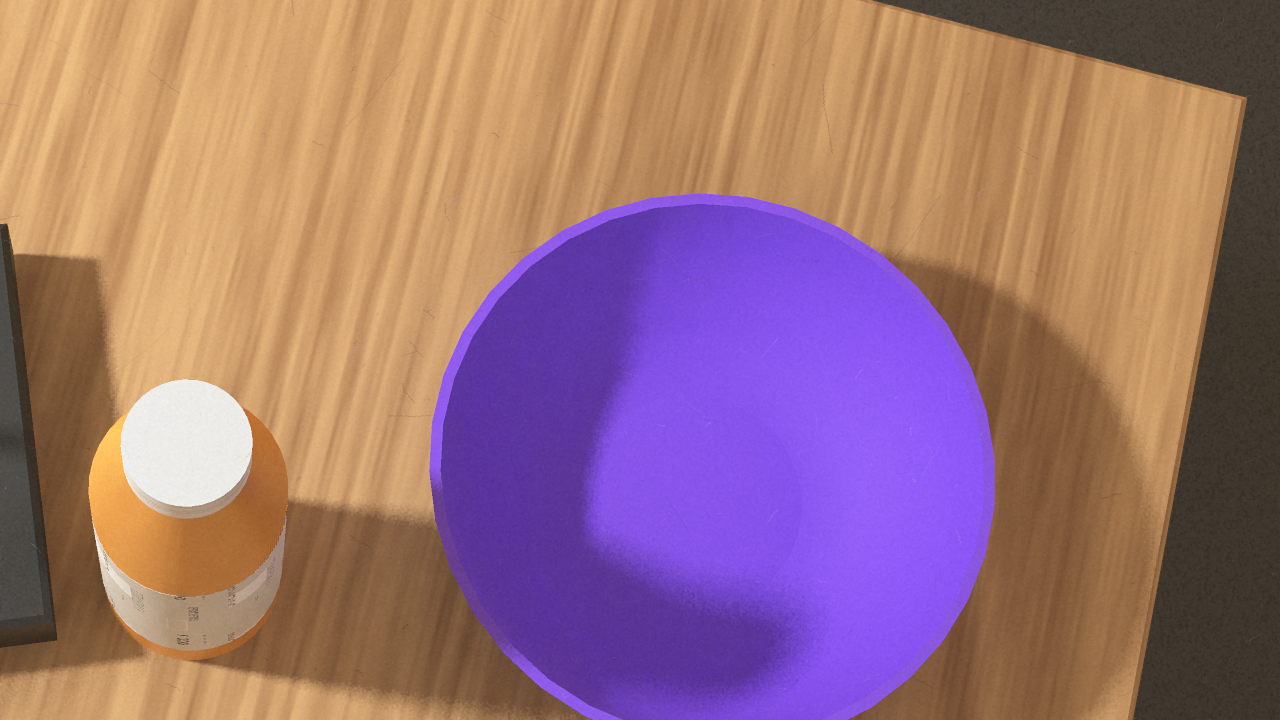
Determine the distance from the bowl seen at <712, 466> to the bottle seen at <189, 520>. Measure in centimeters.
My estimate is 19.6 centimetres.
How much farther than the bottle seen at <189, 520> is the bowl seen at <712, 466> from the camera? Measure in centimeters.
The gap is 15.0 centimetres.
How far is pixel <1040, 455> located from pixel <274, 570>? Measure in centimeters.
Roughly 22.9 centimetres.
depth from camera for pixel <479, 346>
Measure in centimeters.
I'd estimate 88.4 centimetres.
What distance is pixel <524, 338> from the camera at? Measure in centimeters.
Estimated at 90.1 centimetres.
From where this photo was taken, how far away is pixel <233, 383>? Measure in centimeters.
It's roughly 91.4 centimetres from the lens.
